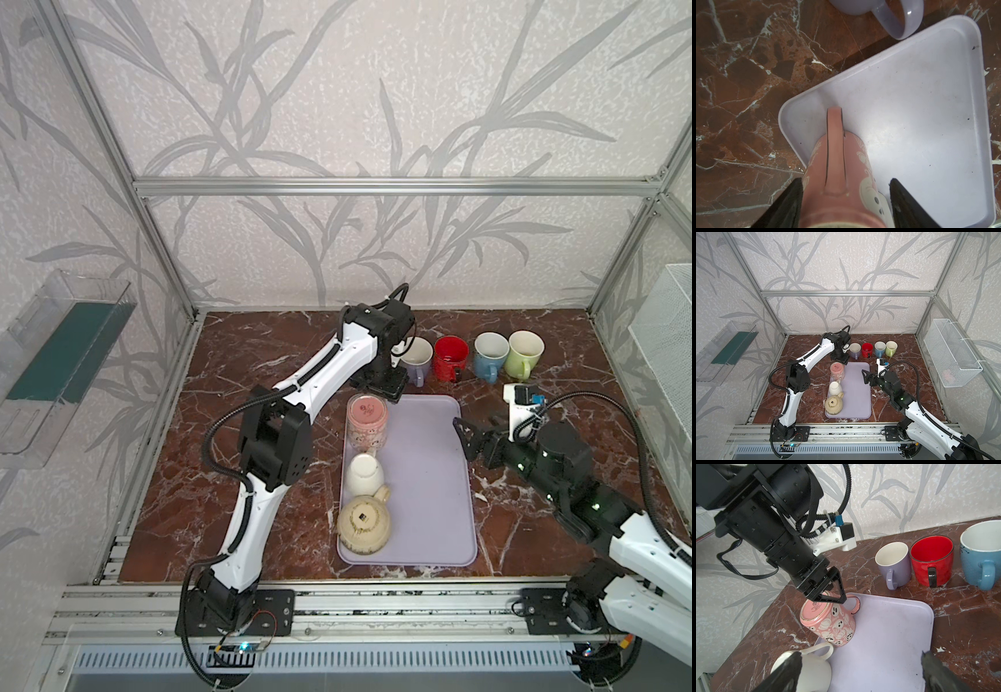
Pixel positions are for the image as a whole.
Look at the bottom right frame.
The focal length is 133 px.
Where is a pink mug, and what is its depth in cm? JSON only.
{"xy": [831, 624], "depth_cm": 28.1}
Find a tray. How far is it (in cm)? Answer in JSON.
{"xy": [890, 647], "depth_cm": 28.3}
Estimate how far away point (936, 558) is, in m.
0.343
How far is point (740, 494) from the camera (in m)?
0.159
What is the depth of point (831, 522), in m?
0.241
